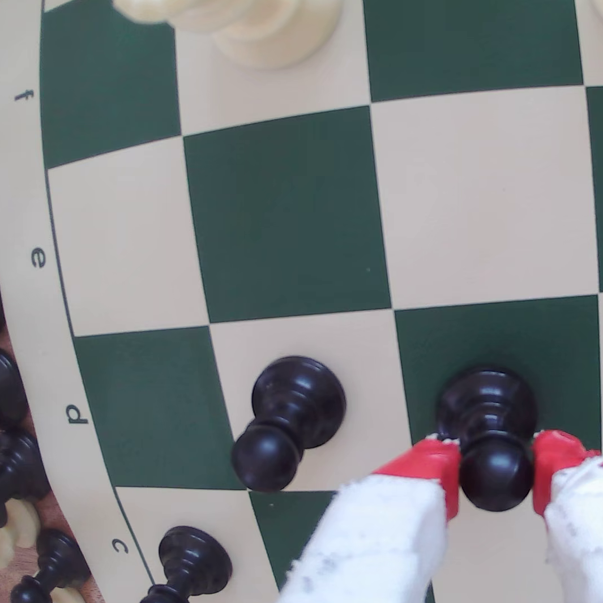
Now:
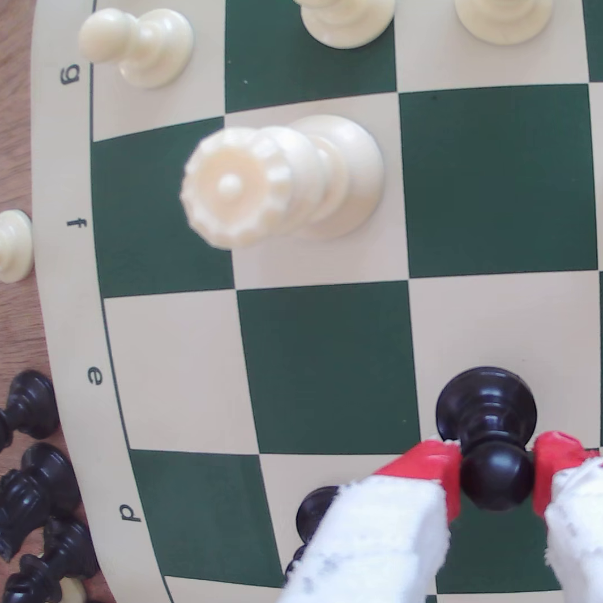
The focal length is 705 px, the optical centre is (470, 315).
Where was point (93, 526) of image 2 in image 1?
[40, 435]
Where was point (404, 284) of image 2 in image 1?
[369, 109]
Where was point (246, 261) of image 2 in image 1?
[193, 101]
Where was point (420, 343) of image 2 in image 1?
[386, 175]
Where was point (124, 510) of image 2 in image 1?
[70, 411]
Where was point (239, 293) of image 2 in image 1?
[186, 139]
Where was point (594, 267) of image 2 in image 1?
[580, 82]
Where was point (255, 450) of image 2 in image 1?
[205, 321]
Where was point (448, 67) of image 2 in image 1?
out of view
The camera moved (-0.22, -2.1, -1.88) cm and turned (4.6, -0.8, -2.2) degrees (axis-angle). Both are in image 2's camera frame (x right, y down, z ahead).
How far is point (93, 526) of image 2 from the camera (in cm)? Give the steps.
Same point in image 1: (40, 435)
Lens distortion: too large to triangulate
Depth by eye ≈ 15.7 cm
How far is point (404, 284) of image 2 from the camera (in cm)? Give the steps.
Same point in image 1: (369, 109)
Lens distortion: too large to triangulate
Depth by eye ≈ 13.8 cm
